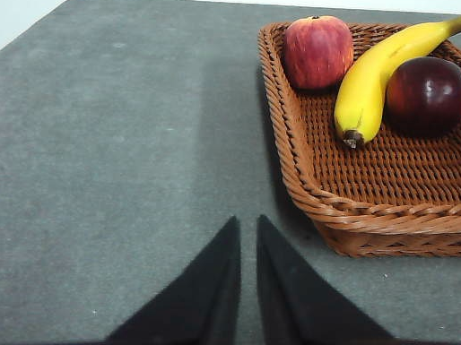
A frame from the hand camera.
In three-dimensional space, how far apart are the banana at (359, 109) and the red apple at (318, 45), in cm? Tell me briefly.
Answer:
About 8.0cm apart.
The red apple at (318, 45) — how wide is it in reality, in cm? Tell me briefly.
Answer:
roughly 6.4cm
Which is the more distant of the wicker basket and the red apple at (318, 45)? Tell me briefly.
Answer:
The red apple, I'd say.
